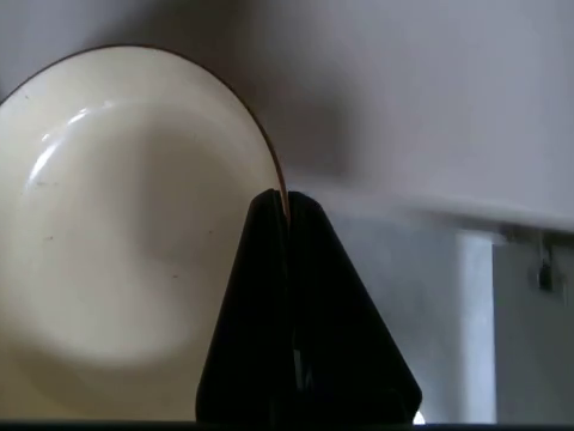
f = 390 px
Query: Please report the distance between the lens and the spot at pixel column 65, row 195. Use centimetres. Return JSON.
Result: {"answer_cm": 18.1}
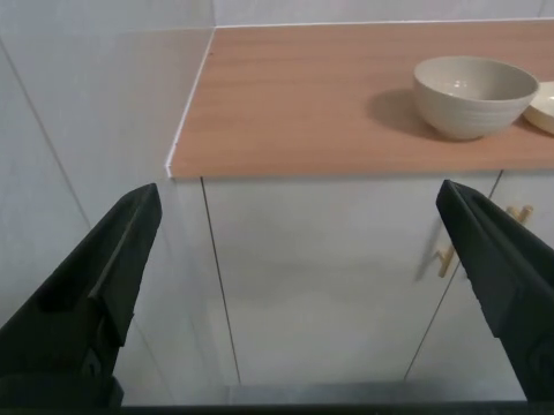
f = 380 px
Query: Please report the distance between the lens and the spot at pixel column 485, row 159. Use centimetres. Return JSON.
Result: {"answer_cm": 44.0}
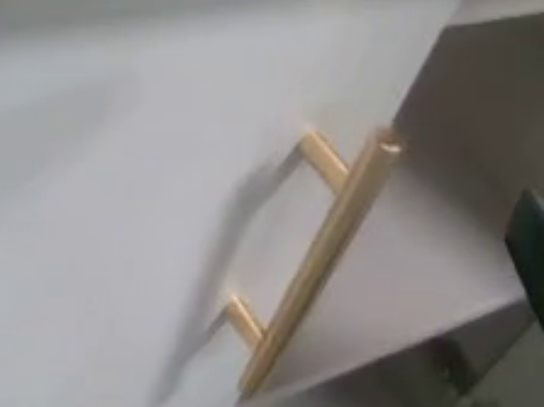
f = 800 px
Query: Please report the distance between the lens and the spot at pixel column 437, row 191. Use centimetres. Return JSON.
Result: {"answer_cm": 67.4}
